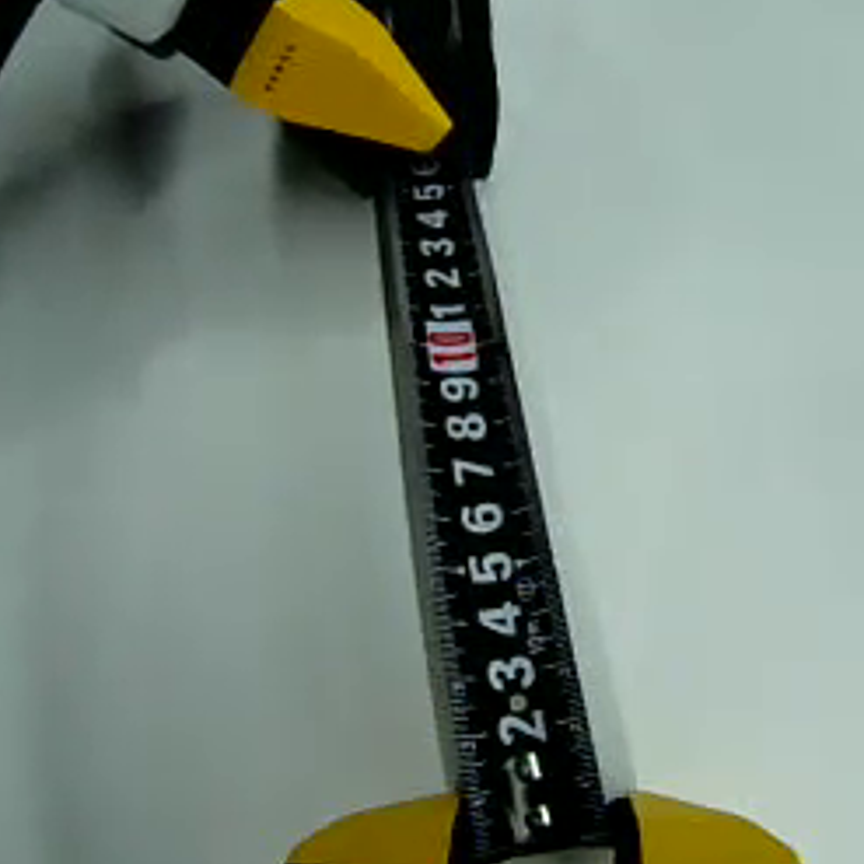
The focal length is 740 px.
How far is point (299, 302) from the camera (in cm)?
17.9
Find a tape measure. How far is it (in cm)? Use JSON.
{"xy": [505, 662], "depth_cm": 11.7}
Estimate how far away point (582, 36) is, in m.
0.228
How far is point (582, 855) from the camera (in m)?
0.121
